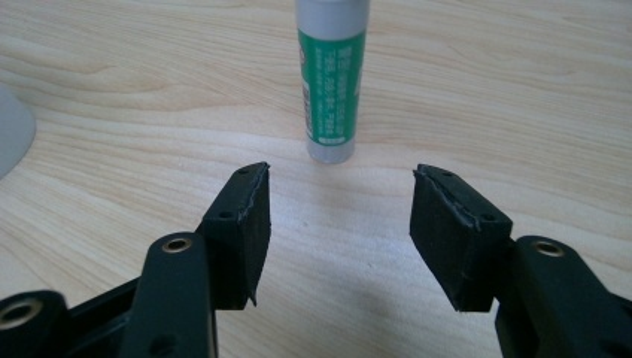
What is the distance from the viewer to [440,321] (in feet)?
0.41

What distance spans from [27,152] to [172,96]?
8.3 centimetres

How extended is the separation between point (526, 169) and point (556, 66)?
3.53 inches

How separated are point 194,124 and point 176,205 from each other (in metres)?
0.05

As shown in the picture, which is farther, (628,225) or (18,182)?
(18,182)

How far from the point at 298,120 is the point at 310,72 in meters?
0.06

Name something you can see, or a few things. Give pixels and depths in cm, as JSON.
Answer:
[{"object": "green-labelled glue stick", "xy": [328, 82], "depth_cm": 12.4}]

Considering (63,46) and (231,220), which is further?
(63,46)

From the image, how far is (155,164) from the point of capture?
0.561ft

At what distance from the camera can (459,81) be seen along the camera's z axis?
0.648ft

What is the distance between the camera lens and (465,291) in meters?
0.07

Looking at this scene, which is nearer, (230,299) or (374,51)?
(230,299)

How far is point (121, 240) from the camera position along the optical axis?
0.15 m

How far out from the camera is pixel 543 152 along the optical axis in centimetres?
16.6

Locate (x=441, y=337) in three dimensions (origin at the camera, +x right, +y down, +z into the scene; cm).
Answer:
(4.8, 6.0, 12.1)

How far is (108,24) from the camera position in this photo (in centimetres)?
24.9

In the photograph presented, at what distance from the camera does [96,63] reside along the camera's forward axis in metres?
0.22

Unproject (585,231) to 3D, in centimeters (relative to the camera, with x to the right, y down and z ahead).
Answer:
(11.9, 2.3, 14.2)
